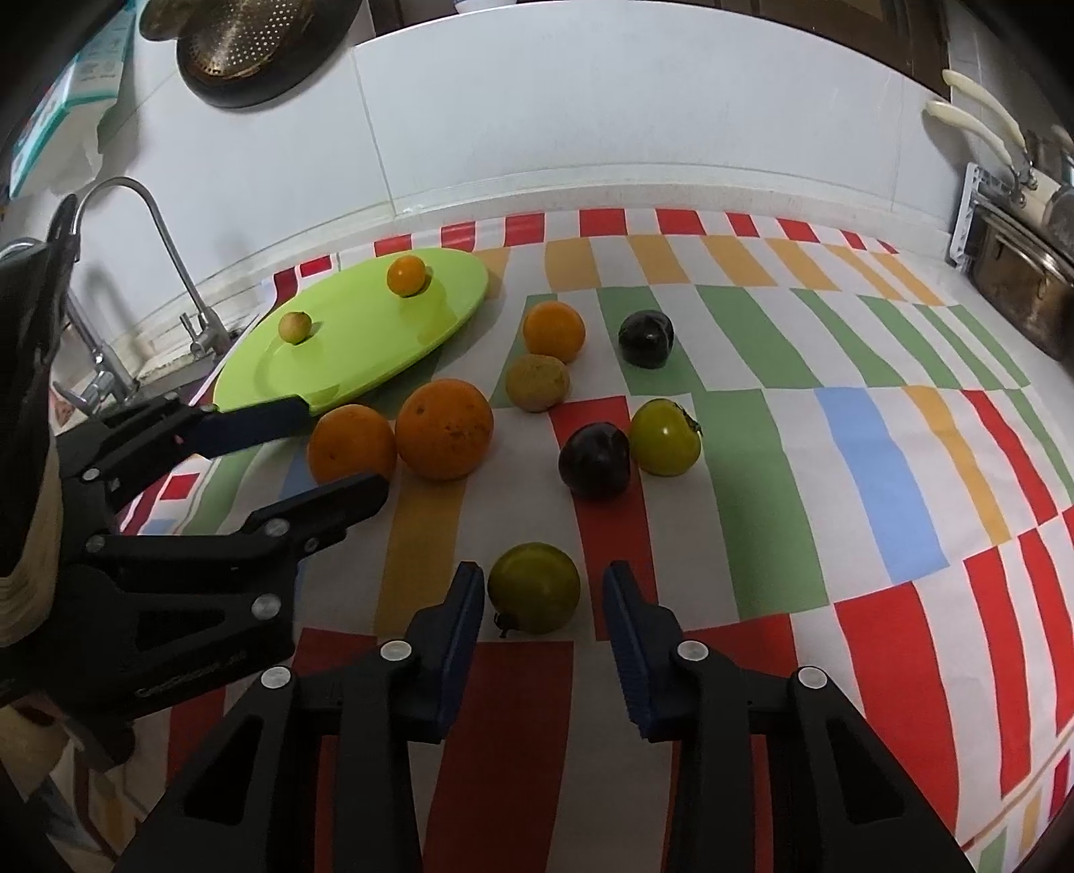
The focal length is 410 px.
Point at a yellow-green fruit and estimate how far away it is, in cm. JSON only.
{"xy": [538, 380], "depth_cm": 17.7}
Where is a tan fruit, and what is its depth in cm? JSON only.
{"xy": [296, 326], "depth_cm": 26.1}
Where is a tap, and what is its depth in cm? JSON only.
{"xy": [214, 338], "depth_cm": 32.6}
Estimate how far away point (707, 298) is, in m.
0.242
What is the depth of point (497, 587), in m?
0.117
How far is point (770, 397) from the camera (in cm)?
17.7
